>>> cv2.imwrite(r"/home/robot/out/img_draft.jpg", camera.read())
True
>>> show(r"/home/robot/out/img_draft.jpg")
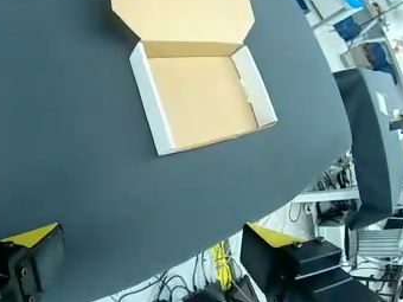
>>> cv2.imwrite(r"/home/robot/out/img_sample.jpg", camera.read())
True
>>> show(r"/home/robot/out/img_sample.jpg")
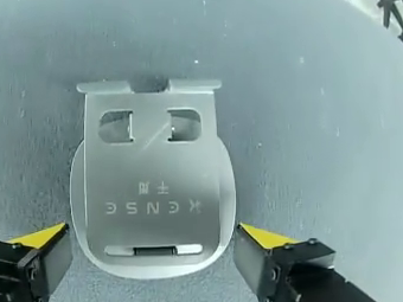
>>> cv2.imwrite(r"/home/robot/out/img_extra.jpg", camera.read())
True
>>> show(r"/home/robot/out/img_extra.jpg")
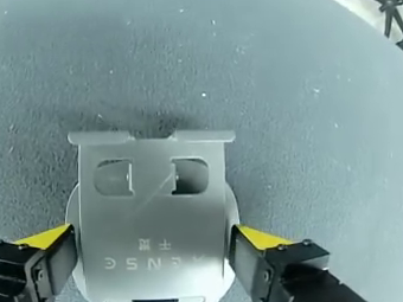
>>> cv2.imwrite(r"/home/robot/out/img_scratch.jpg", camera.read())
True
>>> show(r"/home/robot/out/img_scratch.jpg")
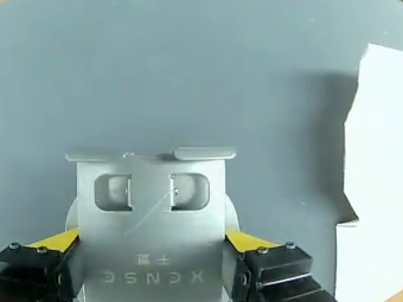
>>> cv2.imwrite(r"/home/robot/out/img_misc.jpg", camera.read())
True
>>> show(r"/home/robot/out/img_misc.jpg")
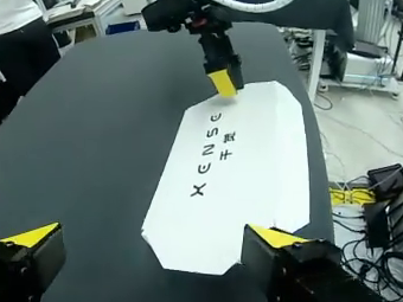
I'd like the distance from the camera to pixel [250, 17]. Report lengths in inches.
About 41.1 inches

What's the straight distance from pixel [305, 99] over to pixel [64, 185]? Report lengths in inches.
About 17.4 inches

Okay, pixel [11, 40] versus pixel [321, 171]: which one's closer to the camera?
Pixel [321, 171]

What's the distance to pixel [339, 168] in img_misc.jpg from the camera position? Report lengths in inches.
About 47.7 inches

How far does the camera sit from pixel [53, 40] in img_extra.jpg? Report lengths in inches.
About 4.3 inches

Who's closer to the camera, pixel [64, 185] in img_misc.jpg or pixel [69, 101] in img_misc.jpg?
Pixel [64, 185] in img_misc.jpg

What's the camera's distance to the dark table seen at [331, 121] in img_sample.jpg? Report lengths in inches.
About 5.8 inches

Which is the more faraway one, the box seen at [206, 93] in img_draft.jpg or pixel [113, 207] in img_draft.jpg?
The box seen at [206, 93] in img_draft.jpg

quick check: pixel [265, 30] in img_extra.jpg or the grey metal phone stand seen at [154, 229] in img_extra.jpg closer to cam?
The grey metal phone stand seen at [154, 229] in img_extra.jpg

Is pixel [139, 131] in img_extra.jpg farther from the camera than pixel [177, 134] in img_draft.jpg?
No

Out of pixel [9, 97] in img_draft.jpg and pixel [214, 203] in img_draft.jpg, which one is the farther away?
Pixel [214, 203] in img_draft.jpg

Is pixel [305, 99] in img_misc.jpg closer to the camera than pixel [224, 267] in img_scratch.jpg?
No

